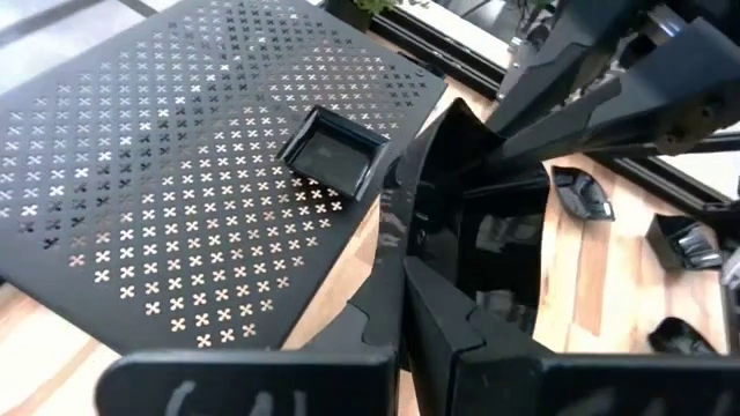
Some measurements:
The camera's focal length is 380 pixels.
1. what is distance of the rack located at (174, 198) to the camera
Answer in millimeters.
223
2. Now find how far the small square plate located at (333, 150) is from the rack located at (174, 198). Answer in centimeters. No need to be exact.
11
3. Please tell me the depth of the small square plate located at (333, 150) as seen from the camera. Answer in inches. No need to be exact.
11
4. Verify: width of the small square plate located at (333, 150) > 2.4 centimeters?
Yes.
